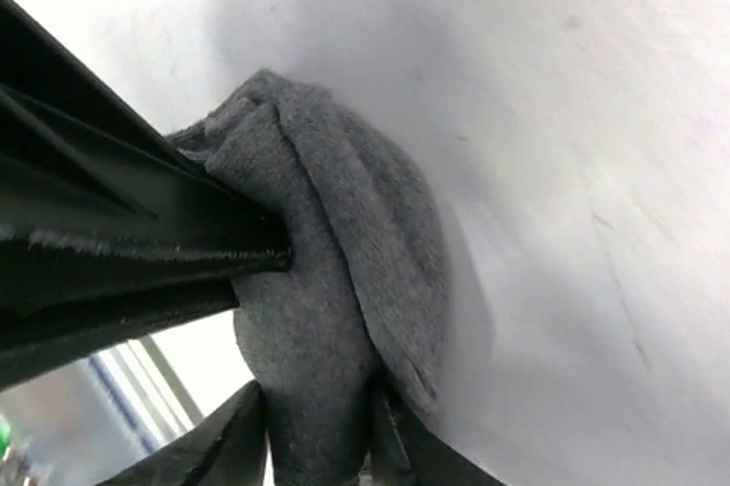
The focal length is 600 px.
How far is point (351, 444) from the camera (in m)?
0.138
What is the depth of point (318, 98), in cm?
12.6
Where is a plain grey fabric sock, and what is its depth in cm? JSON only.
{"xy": [355, 308], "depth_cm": 13.0}
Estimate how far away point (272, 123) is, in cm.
12.6
